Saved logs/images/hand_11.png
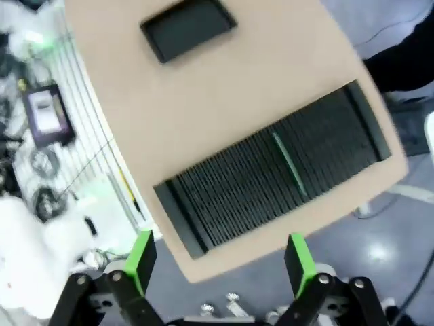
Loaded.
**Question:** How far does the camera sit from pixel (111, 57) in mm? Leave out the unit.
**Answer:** 521

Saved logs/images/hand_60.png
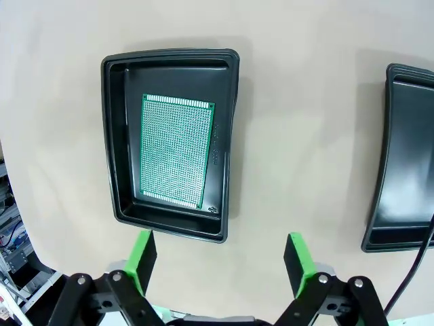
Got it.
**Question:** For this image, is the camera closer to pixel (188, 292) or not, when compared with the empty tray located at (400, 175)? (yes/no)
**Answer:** No

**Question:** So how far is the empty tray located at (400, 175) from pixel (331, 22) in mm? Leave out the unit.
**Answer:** 175

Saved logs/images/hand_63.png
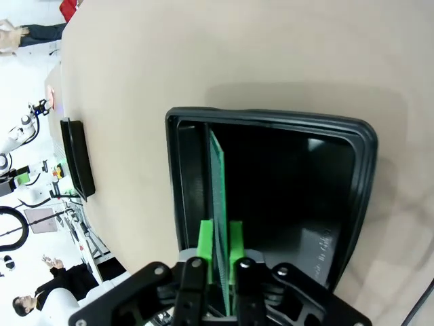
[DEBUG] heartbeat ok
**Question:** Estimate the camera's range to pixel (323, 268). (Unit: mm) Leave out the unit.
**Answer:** 143

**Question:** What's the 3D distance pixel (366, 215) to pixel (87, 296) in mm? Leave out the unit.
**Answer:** 802

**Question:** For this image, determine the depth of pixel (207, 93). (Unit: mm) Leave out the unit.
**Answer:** 180

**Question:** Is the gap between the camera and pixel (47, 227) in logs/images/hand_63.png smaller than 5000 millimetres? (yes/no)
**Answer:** Yes

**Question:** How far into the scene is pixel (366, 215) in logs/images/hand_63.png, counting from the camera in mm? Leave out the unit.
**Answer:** 117

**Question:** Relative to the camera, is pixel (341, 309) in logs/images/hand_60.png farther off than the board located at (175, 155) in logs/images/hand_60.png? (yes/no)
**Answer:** No

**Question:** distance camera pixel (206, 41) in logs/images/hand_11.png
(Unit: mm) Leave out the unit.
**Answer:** 472

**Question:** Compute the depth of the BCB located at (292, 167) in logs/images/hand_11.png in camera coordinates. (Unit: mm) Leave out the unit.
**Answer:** 470

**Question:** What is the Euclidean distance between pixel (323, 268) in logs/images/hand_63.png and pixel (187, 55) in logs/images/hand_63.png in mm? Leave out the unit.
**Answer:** 192

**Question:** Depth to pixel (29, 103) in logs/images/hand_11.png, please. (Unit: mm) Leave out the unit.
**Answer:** 589

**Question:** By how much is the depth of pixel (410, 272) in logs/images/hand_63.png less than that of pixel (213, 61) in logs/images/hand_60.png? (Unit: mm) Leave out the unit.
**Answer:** 106

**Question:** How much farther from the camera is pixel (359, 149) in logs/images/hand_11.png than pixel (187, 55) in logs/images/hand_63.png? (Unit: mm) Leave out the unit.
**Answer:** 270

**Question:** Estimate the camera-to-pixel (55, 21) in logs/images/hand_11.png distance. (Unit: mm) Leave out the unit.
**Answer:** 670

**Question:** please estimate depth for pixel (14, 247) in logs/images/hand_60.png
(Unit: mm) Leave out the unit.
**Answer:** 1195

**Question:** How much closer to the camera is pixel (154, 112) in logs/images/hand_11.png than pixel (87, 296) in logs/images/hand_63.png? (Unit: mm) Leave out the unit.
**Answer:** 104

